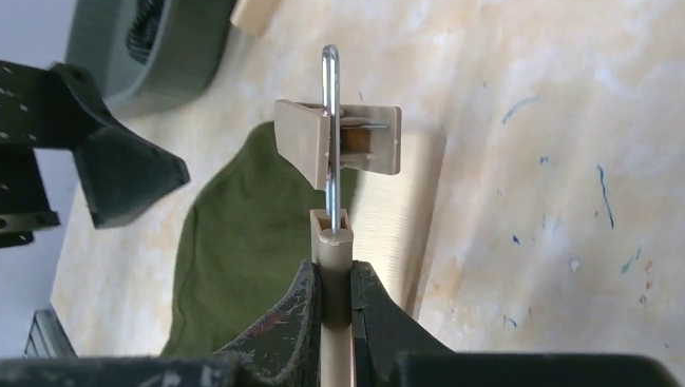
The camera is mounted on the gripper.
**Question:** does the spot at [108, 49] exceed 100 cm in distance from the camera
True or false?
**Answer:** False.

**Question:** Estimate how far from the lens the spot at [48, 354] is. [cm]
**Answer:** Somewhere near 66.8 cm.

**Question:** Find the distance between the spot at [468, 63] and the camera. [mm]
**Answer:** Somewhere near 226 mm.

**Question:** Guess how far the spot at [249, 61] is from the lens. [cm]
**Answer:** Maybe 38.5 cm.

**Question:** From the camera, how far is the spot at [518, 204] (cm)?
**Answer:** Somewhere near 19.3 cm.

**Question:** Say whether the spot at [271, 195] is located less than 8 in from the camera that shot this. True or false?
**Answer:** False.

